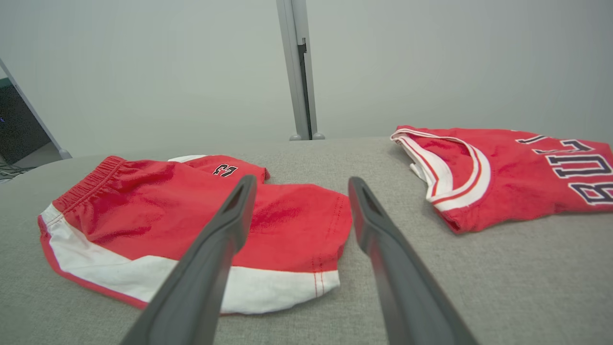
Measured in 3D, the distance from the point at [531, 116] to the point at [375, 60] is 428 mm.
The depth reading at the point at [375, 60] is 566 mm.
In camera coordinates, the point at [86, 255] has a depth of 204 mm.
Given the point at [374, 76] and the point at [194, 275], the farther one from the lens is the point at [374, 76].
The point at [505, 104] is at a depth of 572 mm.
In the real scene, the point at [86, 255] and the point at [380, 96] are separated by 628 mm, point to point.
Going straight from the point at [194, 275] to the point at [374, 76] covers 619 mm.
